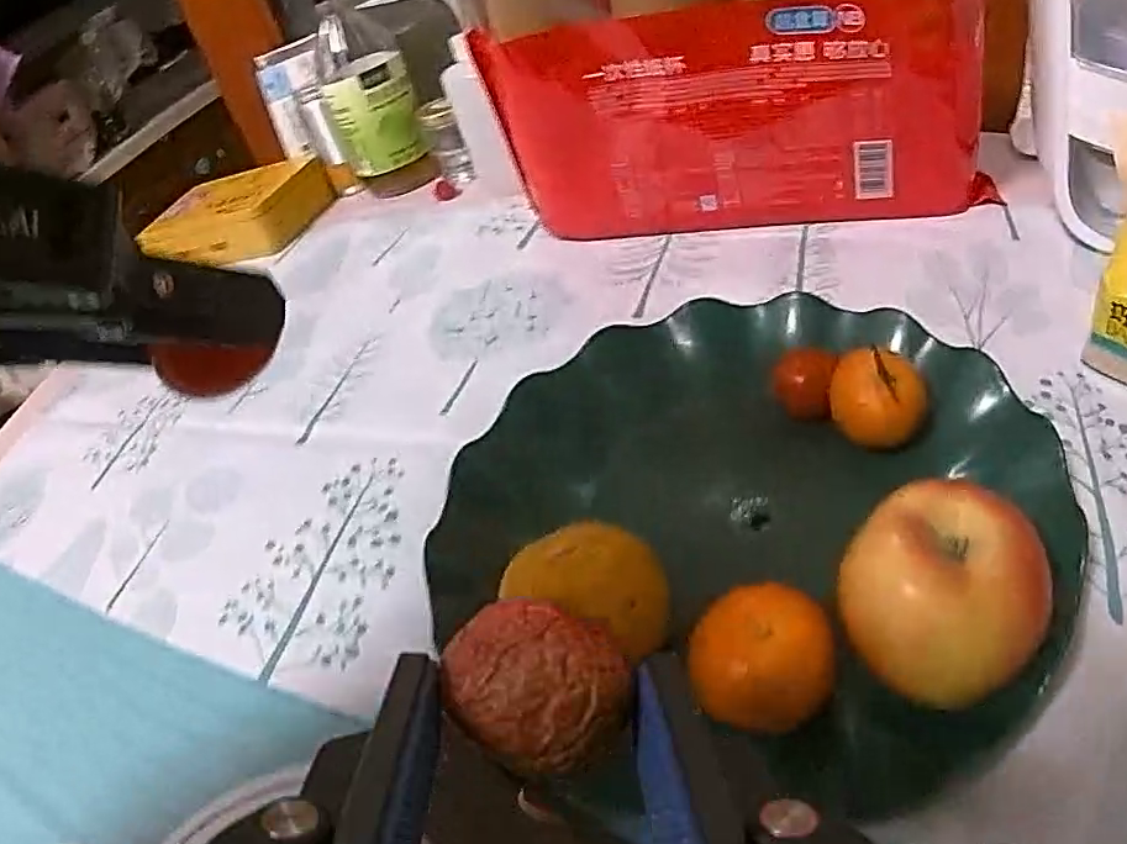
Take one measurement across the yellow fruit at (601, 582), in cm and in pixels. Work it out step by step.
Real size ≈ 5.0 cm
Endpoints: (525, 546), (669, 614)
Size in pixels = √((669 − 525)² + (614 − 546)²) = 159 px
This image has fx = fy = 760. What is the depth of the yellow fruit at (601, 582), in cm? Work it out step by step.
Distance from the camera = focal length × real size / size in pixels = 760 × 5.0 / 159 = 23.9 cm
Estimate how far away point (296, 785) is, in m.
0.257
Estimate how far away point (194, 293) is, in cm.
14.3
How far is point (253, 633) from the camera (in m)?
0.316
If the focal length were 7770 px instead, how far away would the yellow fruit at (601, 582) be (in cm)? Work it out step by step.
Distance from the camera = focal length × real size / size in pixels = 7770 × 5.0 / 159 = 244.3 cm
